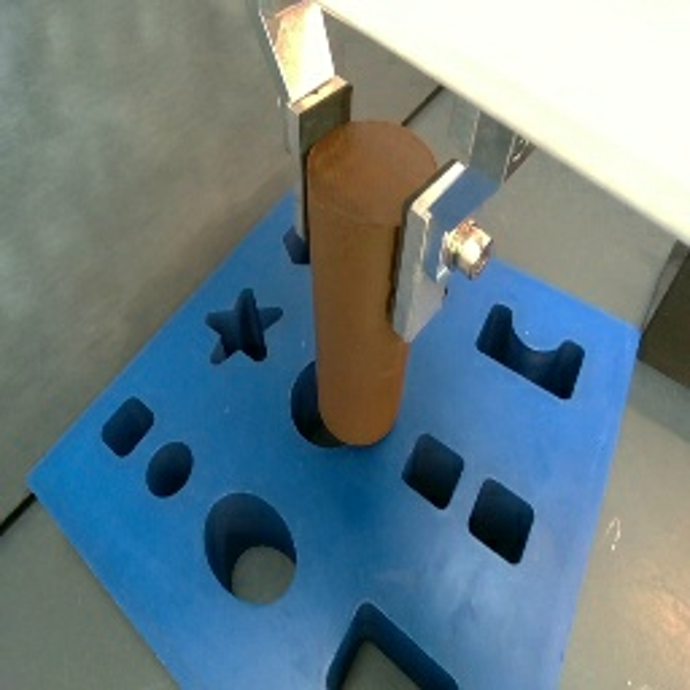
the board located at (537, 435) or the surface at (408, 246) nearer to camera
The surface at (408, 246).
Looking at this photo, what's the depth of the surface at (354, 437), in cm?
Approximately 18.8 centimeters.
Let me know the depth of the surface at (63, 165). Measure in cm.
Approximately 26.4 centimeters.
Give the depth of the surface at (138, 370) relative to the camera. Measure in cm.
Approximately 23.4 centimeters.
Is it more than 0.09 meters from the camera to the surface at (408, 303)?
Yes.
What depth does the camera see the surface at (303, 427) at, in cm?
Approximately 24.2 centimeters.
